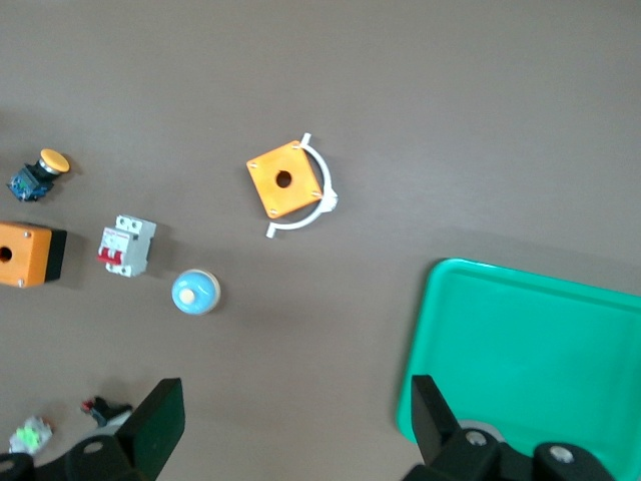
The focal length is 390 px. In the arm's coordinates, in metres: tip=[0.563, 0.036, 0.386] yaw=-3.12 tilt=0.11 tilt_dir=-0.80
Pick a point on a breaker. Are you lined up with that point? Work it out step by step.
Breaker: at (125, 245)
Where the gripper would land: (332, 273)
Gap right in the picture ≈ -0.268 m
Gap up in the picture ≈ 0.045 m
Picture right, in the arm's axes = (cos(yaw), sin(yaw)) = (cos(-3.12), sin(-3.12)) = (-1.000, -0.022)
Picture up, in the arm's axes = (-sin(yaw), cos(yaw)) = (0.022, -1.000)
Move = gap right * picture right + gap up * picture up = -0.268 * (-1.000, -0.022) + 0.045 * (0.022, -1.000) = (0.269, -0.039) m
Target = tip + move = (0.563, 0.036) + (0.269, -0.039) = (0.832, -0.003) m
Length of the move = sqrt(0.269^2 + (-0.039)^2) = 0.272 m
Lined up (within 0.02 m)? 0.272 >= 0.02, so no
